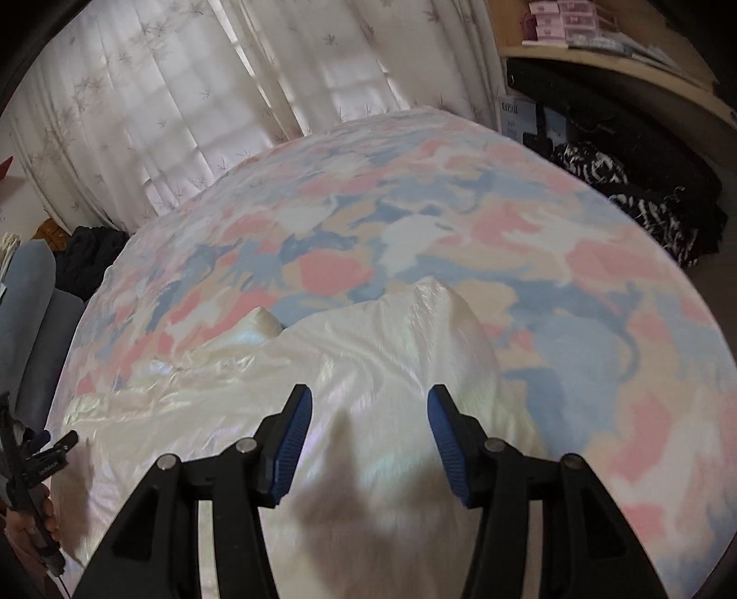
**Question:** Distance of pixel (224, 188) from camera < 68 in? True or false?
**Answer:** true

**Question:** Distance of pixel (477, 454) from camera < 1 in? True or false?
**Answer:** false

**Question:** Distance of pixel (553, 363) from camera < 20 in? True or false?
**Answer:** true

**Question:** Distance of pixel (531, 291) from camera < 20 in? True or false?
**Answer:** true

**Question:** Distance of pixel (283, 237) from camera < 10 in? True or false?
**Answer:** false

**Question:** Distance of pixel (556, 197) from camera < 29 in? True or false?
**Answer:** true

